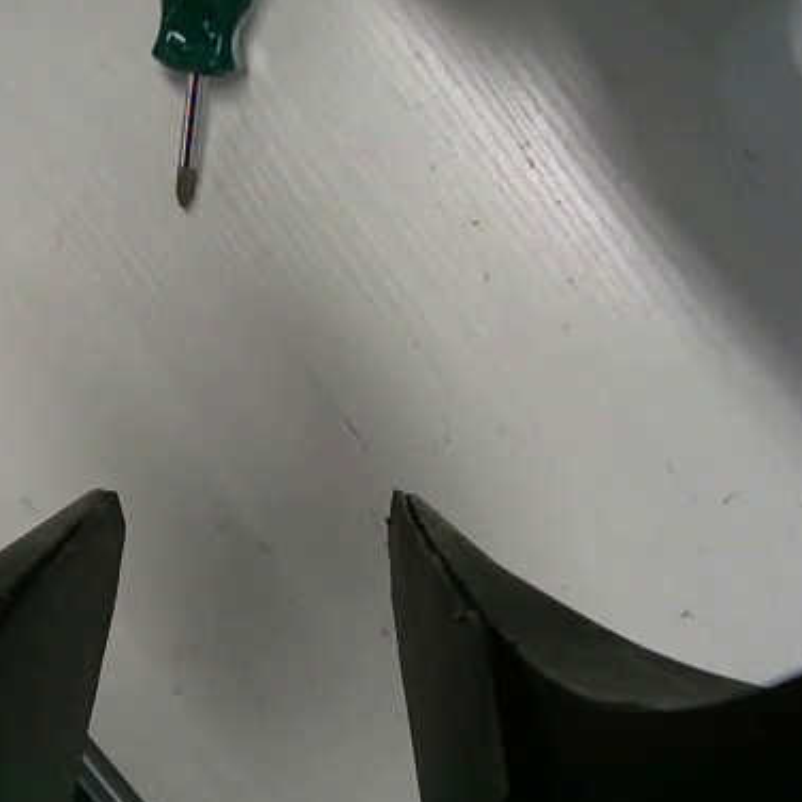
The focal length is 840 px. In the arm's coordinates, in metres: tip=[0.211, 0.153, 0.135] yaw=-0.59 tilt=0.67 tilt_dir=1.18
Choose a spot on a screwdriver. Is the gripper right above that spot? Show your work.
Screwdriver: at (207, 3)
Where the gripper would land: (330, 382)
Offset right in the picture ≈ -0.033 m
Offset up in the picture ≈ 0.107 m
Picture right, in the arm's axes = (cos(yaw), sin(yaw)) = (cos(-0.59), sin(-0.59)) = (0.831, -0.556)
Picture up, in the arm's axes = (-sin(yaw), cos(yaw)) = (0.556, 0.831)
Move = offset right × picture right + offset up × picture up = -0.033 × (0.831, -0.556) + 0.107 × (0.556, 0.831) = (0.032, 0.107) m
Goal = tip + move = (0.211, 0.153) + (0.032, 0.107) = (0.243, 0.260) m
Length of the move = √(0.032² + 0.107²) = 0.112 m
Lined up (within 0.02 m)? 0.112 ≥ 0.02, so no
